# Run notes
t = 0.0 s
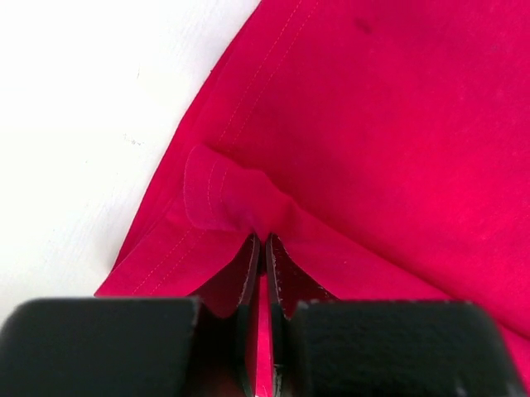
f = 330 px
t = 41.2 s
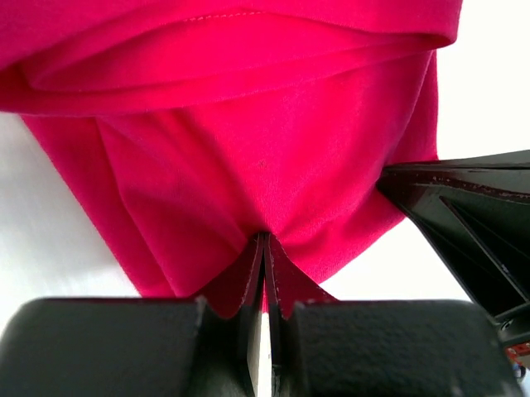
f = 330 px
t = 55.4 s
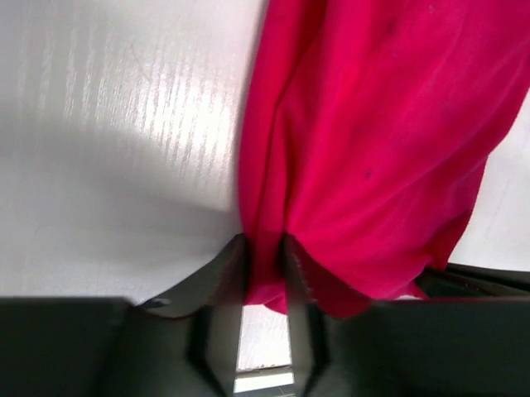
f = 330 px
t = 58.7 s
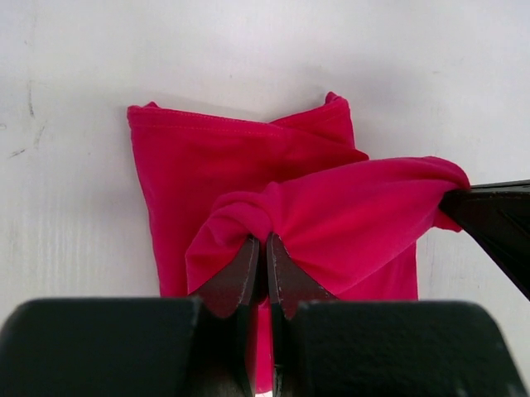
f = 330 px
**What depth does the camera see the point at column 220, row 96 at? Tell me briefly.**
0.244 m or so.

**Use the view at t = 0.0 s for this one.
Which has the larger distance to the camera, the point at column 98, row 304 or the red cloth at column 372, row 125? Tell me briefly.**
The red cloth at column 372, row 125.

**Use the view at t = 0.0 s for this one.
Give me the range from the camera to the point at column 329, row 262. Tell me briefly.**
Depth: 0.158 m.

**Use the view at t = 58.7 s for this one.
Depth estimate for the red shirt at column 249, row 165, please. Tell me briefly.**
It's roughly 0.230 m from the lens.

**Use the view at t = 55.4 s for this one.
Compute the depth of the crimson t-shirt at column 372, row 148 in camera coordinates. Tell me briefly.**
0.144 m or so.

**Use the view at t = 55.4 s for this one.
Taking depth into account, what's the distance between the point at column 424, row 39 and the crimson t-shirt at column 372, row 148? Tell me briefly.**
About 0.051 m apart.

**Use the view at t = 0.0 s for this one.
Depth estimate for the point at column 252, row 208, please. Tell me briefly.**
It's about 0.147 m away.

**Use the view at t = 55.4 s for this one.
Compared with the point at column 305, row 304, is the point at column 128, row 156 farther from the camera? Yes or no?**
yes

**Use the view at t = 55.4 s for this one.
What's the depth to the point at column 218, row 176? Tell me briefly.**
Looks like 0.134 m.

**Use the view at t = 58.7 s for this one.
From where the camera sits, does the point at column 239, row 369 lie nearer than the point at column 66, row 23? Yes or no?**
yes

